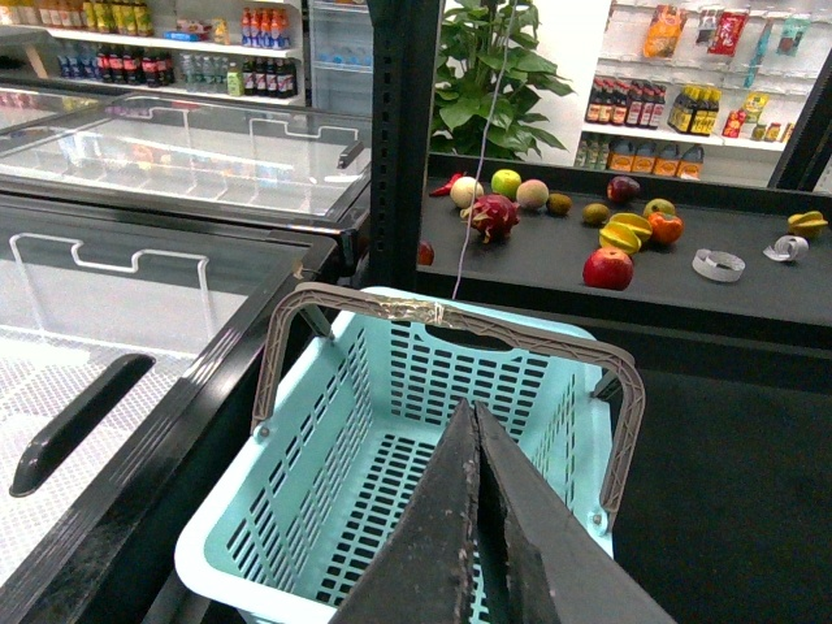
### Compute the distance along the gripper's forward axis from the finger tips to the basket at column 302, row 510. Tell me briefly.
260 millimetres more.

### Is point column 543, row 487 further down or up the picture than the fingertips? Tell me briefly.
Point column 543, row 487 is further down in the picture.

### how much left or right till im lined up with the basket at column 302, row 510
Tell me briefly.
For the basket at column 302, row 510: 119 millimetres left.

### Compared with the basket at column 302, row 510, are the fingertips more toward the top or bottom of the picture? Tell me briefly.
The fingertips are closer to the top edge than the basket at column 302, row 510.

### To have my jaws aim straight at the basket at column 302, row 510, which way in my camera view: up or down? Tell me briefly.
Down, in the camera frame.

